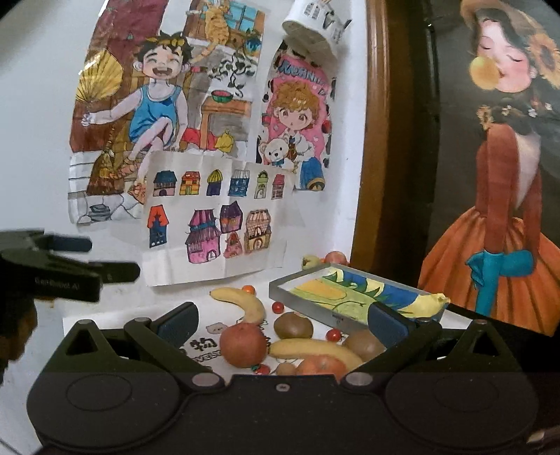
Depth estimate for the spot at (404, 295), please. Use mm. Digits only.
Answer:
600
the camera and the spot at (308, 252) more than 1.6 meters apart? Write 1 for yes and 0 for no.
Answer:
0
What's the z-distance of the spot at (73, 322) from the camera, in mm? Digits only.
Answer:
352
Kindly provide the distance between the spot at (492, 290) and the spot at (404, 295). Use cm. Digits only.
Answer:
40.1
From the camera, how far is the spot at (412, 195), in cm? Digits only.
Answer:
84.5
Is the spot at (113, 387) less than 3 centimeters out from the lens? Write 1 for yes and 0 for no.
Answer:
0
